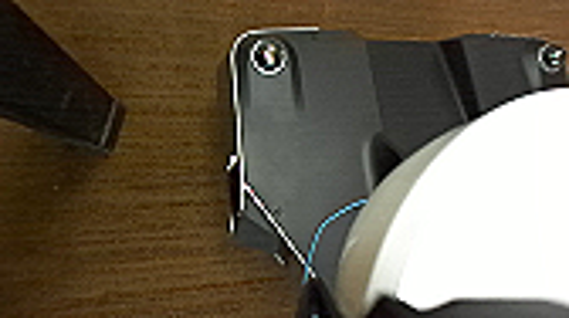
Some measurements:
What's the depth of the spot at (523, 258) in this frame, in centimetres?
12.9 cm

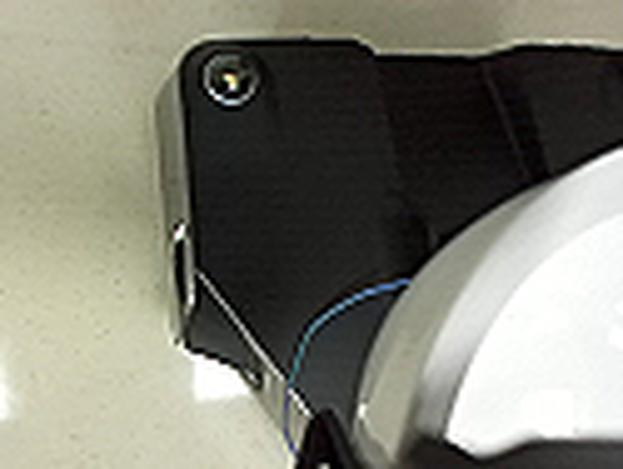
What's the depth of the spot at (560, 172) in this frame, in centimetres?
56.5 cm

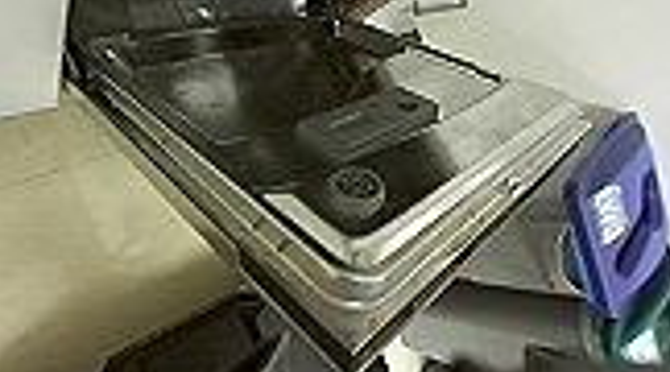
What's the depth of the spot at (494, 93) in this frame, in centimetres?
58.7 cm

